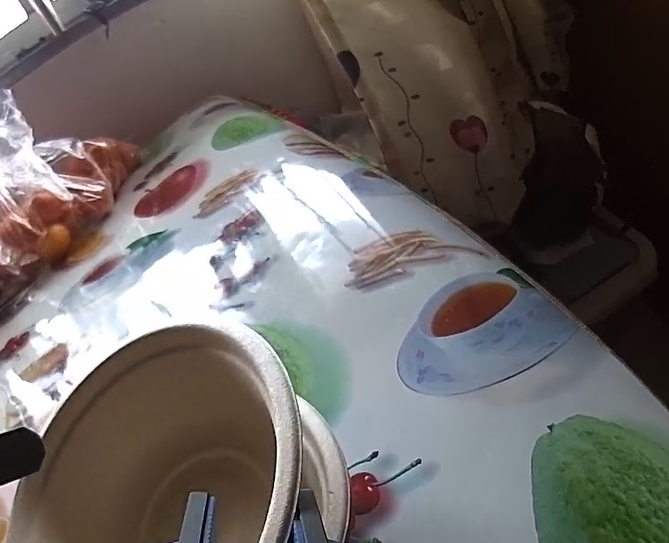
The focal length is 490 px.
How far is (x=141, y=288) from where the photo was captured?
37.5 cm

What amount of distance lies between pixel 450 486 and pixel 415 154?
431 millimetres

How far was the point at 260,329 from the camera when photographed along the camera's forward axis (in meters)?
0.290

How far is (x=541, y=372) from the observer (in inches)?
8.05

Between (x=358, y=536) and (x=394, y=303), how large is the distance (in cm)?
12.6

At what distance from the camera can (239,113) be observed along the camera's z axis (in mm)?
578

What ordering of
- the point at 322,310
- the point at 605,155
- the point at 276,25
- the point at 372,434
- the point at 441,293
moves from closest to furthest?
the point at 372,434 → the point at 441,293 → the point at 322,310 → the point at 276,25 → the point at 605,155

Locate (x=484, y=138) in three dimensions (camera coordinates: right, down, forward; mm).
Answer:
(168, -152, 516)

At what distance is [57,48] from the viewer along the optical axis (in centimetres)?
60.3

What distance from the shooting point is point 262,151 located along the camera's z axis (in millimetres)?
465

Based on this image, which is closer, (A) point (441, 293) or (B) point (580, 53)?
(A) point (441, 293)

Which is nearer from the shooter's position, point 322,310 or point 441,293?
point 441,293

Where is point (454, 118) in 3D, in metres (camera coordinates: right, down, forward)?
(0.136, -0.173, 0.518)

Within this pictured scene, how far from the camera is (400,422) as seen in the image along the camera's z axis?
0.210 meters

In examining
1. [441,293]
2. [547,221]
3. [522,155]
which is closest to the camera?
[441,293]

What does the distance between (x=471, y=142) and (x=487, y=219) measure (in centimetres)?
9.0

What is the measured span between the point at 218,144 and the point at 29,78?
36.2cm

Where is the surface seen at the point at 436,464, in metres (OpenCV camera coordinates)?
(0.044, 0.077, 0.189)

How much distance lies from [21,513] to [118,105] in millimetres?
666

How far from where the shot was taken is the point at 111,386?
0.583ft

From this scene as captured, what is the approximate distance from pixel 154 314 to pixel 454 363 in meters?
0.222

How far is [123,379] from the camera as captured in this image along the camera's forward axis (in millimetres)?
178

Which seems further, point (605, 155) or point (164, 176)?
point (605, 155)
